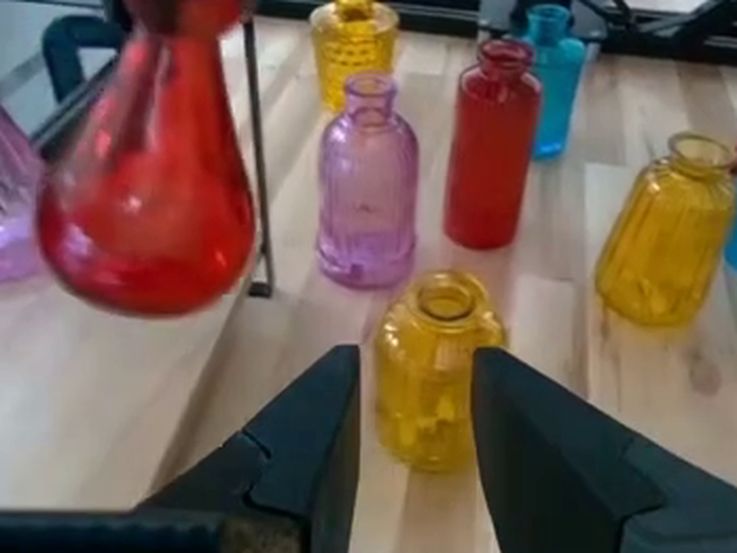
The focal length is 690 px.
Operator: If this shot were displayed mirrored, like a selfie preview, is the yellow vase at (666, 242) on the left or right of the red vase at (142, 202)?
Robot: left
Operator: Dragging the mouse pointer from the red vase at (142, 202) to the yellow vase at (666, 242) in this image, which way would it move, left or right?
Robot: right
Operator: A laser rangefinder at the camera fires one pulse that strikes both the yellow vase at (666, 242) and the red vase at (142, 202). Does the reflection off the yellow vase at (666, 242) come back later?
Robot: yes
